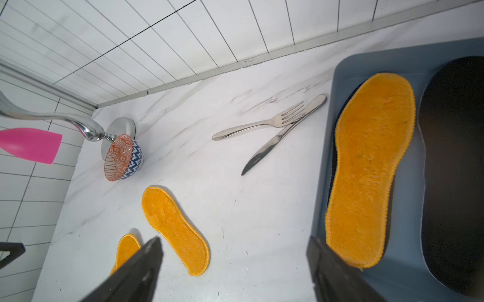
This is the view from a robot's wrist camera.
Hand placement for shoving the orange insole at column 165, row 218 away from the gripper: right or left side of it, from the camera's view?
Right.
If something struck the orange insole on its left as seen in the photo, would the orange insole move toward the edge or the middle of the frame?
The middle.
